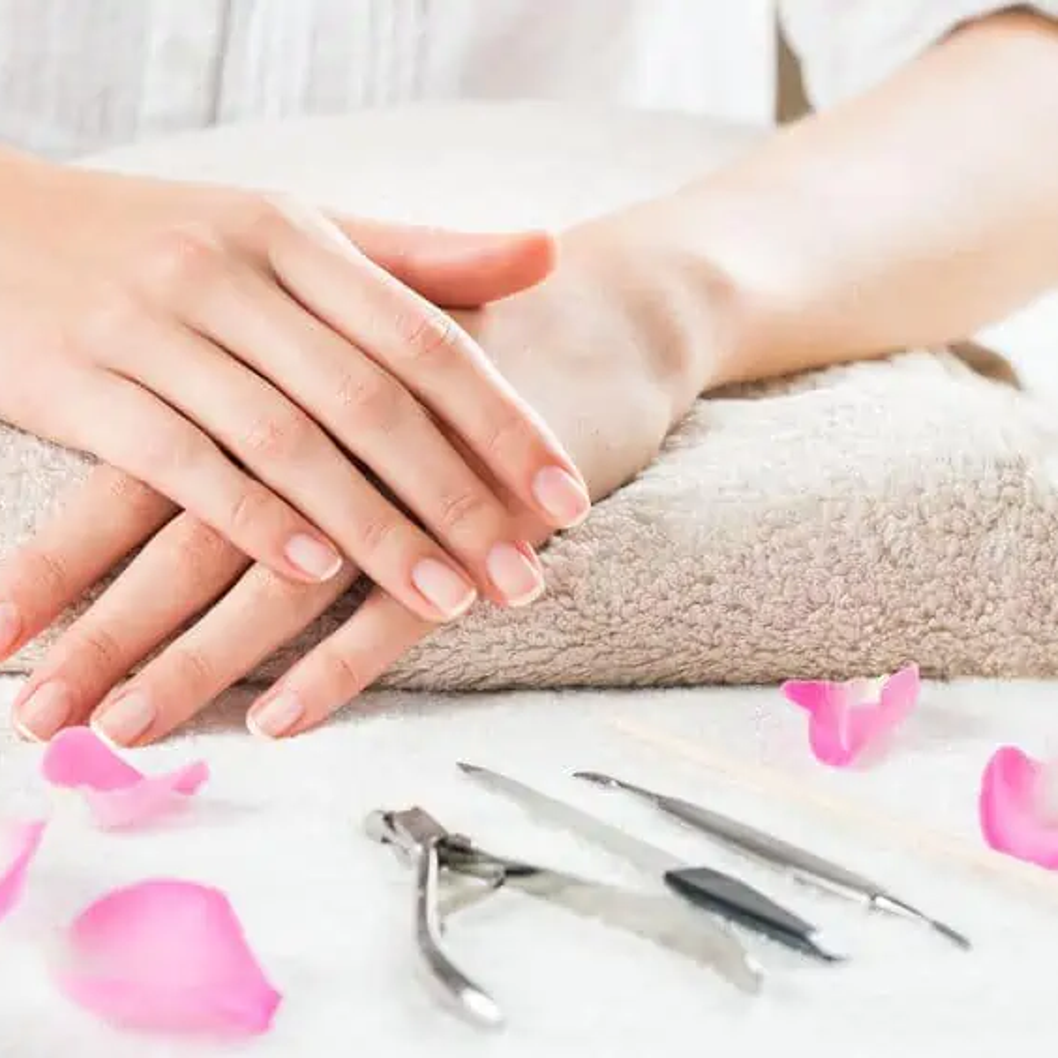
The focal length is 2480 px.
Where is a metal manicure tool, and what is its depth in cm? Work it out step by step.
Location: (781, 854)
Opposite edges: (578, 771), (968, 940)
Size in pixels = √((968 − 578)² + (940 − 771)²) = 425 px
Actual size ≈ 10.5 cm
Depth = focal length × actual size ÷ size in pixels = 2480 × 10.5 ÷ 425 = 61.3 cm
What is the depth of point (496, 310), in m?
0.81
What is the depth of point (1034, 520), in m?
0.77
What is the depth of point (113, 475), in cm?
75.4
